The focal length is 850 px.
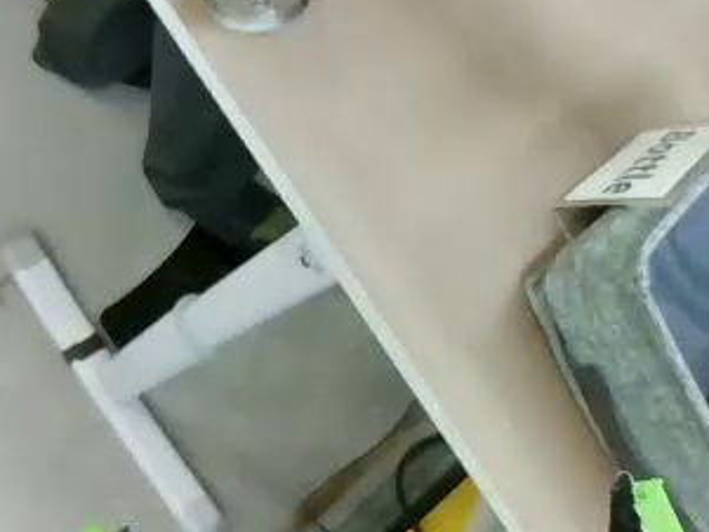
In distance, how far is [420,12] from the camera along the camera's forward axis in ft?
1.674

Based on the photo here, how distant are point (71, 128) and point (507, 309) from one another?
99.7 centimetres

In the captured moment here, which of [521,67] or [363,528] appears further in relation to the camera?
[363,528]

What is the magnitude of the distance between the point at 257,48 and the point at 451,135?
0.411 ft

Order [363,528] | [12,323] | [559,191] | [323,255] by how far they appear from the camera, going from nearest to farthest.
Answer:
[323,255]
[559,191]
[12,323]
[363,528]

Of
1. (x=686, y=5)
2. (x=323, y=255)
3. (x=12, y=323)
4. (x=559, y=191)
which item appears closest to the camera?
(x=323, y=255)

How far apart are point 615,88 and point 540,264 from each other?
171mm

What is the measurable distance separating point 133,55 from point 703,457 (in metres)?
1.070

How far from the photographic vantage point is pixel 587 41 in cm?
58.5

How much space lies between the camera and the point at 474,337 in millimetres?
464

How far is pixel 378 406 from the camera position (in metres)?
1.450

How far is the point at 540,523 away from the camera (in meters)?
0.454

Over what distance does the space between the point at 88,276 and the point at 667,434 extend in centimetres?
99.5

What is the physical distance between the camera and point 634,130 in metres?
0.585

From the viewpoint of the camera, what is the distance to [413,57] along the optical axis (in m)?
0.497

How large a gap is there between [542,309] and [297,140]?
0.547 feet

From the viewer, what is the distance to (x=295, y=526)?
4.324 feet

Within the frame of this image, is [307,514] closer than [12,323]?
No

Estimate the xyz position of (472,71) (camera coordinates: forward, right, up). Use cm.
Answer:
(51.8, 7.3, 12.1)

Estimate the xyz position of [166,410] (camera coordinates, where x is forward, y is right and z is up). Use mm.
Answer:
(1263, -286, -219)

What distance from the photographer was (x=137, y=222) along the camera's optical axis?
1308 millimetres

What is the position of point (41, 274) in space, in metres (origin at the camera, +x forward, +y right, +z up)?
(1.197, -0.459, -0.010)
